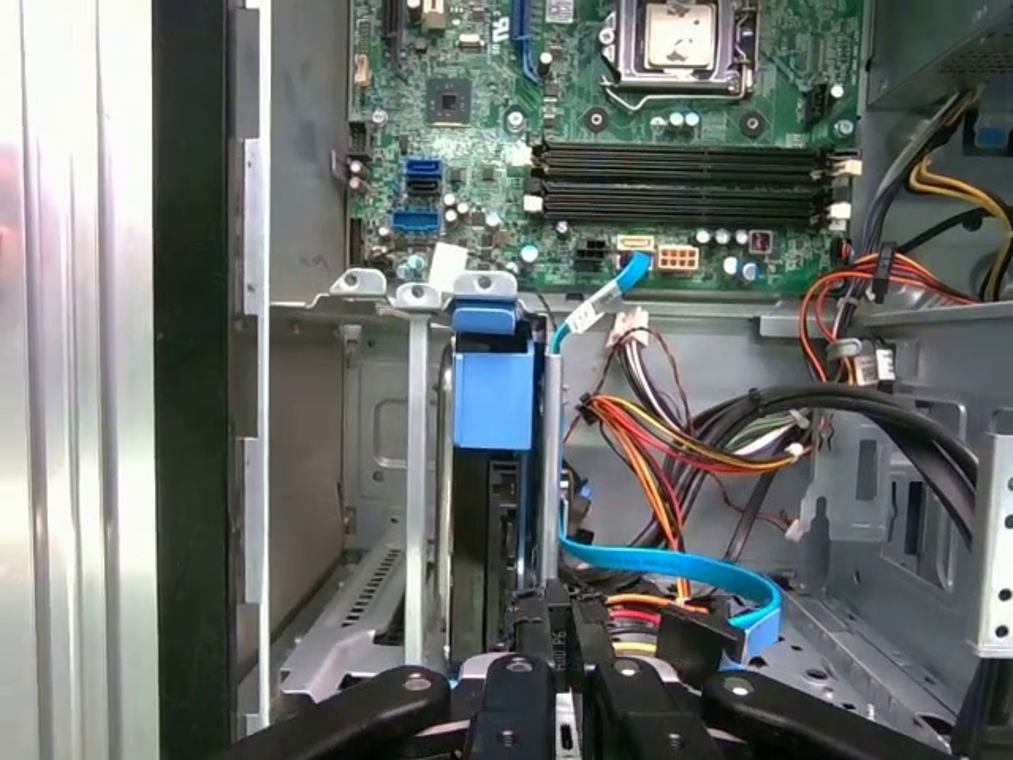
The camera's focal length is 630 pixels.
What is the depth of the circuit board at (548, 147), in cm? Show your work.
Real span: about 24.5 cm
Edge pixels: (352, 147), (853, 147)
Span in the image = 853 - 352 = 501 px
Distance = focal length * real span / span in the image = 630 * 24.5 / 501 = 30.8 cm
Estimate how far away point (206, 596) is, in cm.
16.1
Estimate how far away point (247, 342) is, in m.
0.16
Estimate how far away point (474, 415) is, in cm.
17.4
